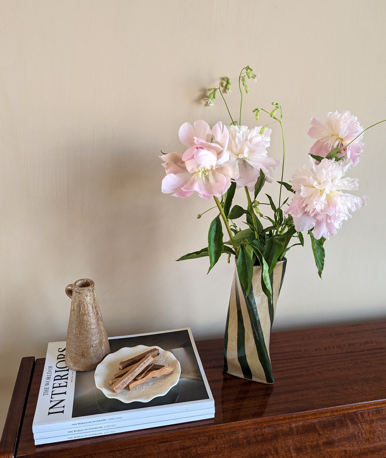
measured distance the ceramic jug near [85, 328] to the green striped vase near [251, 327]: 285 millimeters
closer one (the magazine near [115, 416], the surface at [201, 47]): The magazine near [115, 416]
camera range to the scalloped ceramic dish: 826 millimeters
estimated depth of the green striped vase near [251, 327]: 876 millimeters
